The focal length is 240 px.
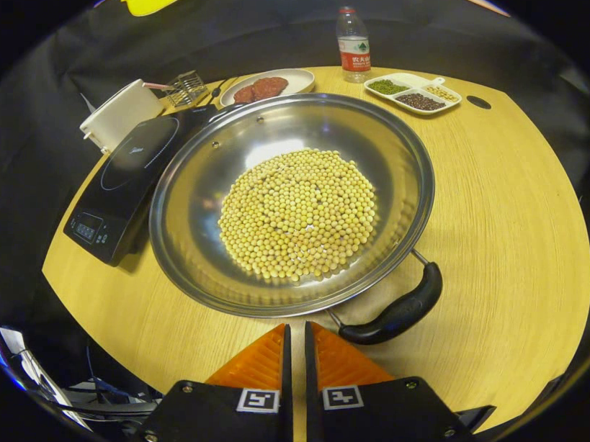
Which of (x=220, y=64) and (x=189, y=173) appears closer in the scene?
(x=189, y=173)

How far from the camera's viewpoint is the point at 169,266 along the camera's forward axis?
16.3cm

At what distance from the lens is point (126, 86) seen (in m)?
0.381

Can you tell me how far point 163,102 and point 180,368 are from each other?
0.806 m

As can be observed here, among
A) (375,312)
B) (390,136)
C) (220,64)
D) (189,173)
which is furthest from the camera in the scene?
(220,64)

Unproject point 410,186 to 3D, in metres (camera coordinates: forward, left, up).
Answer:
(0.179, -0.098, 0.034)

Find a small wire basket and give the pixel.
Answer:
[185, 86]

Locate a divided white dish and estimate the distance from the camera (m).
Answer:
(413, 93), 0.326 m

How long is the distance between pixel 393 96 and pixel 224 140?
0.300 meters

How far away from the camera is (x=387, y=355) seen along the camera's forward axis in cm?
15.4

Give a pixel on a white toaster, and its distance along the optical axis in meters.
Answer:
(119, 114), 0.385 meters

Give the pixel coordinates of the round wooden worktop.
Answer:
[505,203]

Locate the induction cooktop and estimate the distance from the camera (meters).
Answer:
(127, 176), 0.291 meters

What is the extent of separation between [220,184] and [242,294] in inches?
6.01

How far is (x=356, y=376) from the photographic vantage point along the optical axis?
0.077 m

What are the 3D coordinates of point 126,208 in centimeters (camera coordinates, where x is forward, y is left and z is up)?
(25.0, 22.5, 2.2)

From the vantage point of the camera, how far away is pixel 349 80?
0.403m

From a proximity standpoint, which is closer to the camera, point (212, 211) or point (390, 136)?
point (390, 136)

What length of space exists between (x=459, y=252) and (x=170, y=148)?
1.335 feet

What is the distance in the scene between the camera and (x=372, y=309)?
18.0cm

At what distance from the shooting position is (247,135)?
0.875 feet

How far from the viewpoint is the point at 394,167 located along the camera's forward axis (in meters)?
0.202

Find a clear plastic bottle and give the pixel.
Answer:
(354, 36)
